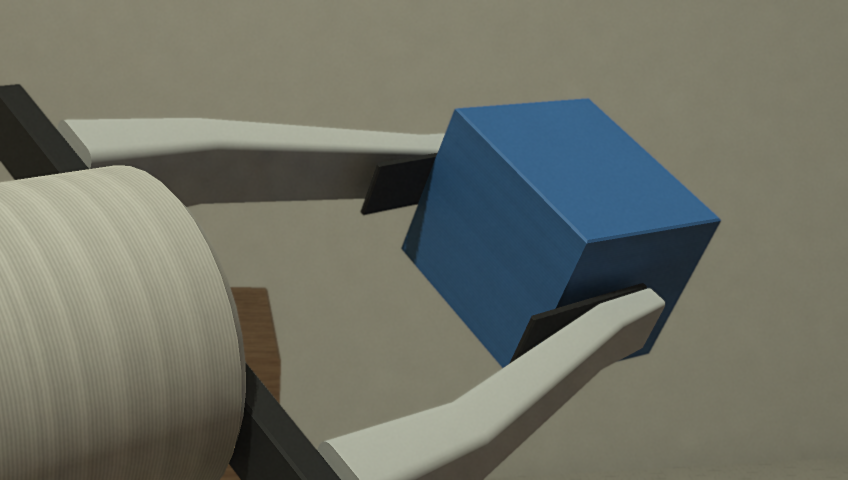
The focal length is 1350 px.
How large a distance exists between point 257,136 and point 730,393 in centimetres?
348.1

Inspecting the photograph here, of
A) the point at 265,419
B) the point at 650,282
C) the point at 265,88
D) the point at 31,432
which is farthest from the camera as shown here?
the point at 265,88

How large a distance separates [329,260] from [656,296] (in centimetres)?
296.5

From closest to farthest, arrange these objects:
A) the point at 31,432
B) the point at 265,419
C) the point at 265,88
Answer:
the point at 31,432
the point at 265,419
the point at 265,88

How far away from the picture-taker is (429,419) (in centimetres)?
22.3

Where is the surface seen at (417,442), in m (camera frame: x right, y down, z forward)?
(-0.001, 0.033, 0.218)

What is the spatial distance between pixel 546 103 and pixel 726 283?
10.997 ft

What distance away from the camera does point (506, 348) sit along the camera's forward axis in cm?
28.5

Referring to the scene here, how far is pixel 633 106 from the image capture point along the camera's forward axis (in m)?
3.398

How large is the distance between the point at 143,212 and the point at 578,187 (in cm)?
10.2

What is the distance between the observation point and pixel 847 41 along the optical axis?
3.547 metres

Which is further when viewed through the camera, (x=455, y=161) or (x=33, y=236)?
(x=455, y=161)

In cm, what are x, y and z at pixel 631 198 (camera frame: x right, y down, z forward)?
(4.3, -0.9, 28.1)

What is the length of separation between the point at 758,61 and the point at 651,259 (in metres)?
3.334

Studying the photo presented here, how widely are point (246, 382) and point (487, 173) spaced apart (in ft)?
0.279

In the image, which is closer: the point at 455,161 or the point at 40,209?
the point at 40,209

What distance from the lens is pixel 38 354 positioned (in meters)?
0.188

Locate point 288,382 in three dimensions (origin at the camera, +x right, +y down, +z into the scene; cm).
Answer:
(-32.7, 34.4, 325.2)

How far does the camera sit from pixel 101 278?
19.7 cm

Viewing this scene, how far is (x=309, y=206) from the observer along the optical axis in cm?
319.4

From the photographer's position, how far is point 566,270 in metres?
0.268

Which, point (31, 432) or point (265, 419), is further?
point (265, 419)

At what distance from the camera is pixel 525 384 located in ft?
0.789
